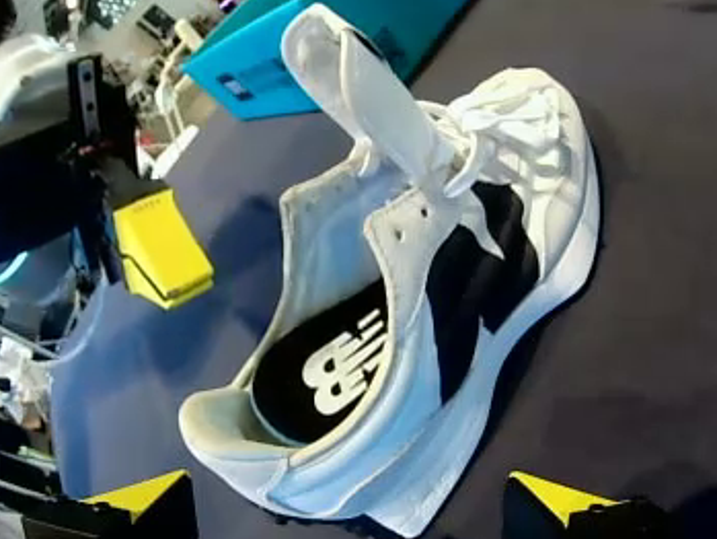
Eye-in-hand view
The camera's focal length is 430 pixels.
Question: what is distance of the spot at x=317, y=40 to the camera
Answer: 6.1 inches.

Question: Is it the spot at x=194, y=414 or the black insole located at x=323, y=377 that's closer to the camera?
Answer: The spot at x=194, y=414.

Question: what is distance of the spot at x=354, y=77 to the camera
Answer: 5.0 inches.

